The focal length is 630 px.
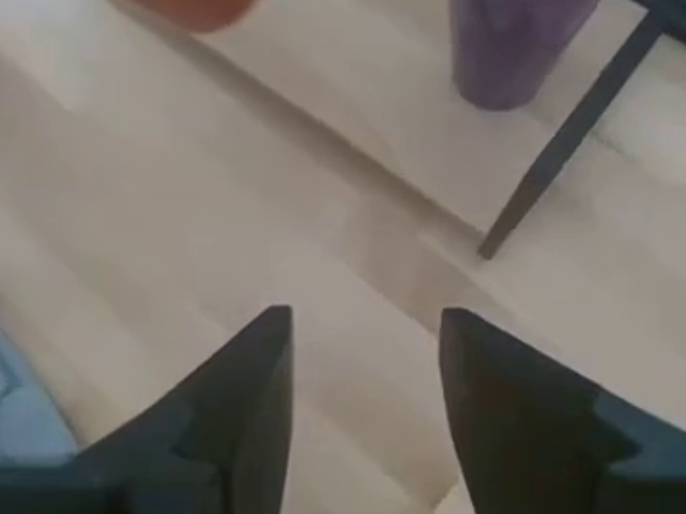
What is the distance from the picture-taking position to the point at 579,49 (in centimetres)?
43.3

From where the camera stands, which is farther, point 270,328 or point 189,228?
point 189,228

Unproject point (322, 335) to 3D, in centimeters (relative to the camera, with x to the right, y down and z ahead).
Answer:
(-1.5, 5.7, 45.2)

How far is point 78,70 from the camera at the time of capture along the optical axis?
0.514 meters

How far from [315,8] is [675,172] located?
287 mm

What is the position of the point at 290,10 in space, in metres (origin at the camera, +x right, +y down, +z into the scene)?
(-0.040, -0.185, 0.459)

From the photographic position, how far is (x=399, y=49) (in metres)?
0.445

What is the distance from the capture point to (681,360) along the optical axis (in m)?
0.427

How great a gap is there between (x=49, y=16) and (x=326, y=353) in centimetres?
38.2

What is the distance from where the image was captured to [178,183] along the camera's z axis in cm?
48.5

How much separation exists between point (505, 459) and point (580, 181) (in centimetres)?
41.5

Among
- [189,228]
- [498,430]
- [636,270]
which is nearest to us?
[498,430]

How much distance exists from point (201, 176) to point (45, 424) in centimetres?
21.7

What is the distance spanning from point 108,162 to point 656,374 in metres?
0.435

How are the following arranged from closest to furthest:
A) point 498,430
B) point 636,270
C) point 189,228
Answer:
point 498,430
point 636,270
point 189,228

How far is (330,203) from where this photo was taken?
1.547 feet

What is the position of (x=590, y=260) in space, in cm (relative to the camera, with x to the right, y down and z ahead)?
(17.4, 0.2, 44.6)

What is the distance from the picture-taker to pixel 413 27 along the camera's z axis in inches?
17.61

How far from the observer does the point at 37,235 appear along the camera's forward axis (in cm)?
48.8

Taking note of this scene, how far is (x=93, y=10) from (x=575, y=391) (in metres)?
0.562

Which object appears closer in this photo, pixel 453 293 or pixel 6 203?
pixel 453 293

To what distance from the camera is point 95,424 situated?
453mm

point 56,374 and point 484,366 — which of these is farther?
point 56,374
